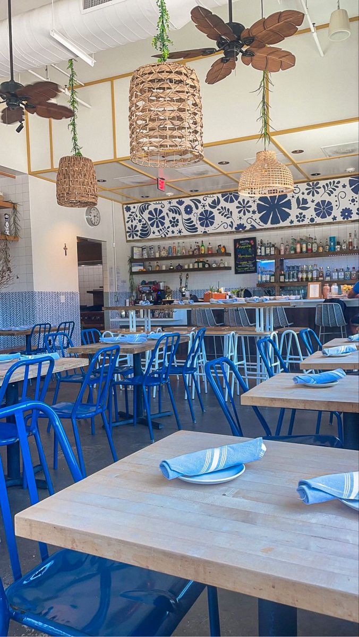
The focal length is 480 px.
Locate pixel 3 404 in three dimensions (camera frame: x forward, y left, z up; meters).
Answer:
(4.07, 1.49, -0.73)

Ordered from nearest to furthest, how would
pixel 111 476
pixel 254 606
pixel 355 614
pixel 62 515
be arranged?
pixel 355 614, pixel 62 515, pixel 111 476, pixel 254 606

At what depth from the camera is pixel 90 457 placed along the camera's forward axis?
371cm

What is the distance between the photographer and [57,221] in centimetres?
905

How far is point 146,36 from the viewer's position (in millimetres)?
4898

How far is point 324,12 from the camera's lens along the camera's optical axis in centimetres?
584

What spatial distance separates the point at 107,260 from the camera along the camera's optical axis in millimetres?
10641

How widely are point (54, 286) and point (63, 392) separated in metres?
2.87

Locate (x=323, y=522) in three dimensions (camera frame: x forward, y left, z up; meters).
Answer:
(0.92, -0.27, -0.39)

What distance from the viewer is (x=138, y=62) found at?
6.90 metres

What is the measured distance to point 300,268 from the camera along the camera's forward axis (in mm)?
10078

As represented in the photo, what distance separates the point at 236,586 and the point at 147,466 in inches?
21.2

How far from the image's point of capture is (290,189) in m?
5.75

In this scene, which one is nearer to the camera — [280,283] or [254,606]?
[254,606]

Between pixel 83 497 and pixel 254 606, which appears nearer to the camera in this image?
pixel 83 497

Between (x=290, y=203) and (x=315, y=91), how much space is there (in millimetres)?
3731

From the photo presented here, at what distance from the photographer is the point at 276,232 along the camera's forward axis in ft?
33.9

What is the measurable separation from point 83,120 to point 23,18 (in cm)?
262

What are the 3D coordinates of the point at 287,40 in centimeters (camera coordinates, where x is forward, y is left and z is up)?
(621, -138, 358)

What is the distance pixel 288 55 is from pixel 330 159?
4.79 metres

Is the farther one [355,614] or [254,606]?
[254,606]

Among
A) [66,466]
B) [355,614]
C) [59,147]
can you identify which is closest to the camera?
[355,614]

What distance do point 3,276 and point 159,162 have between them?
19.2 feet
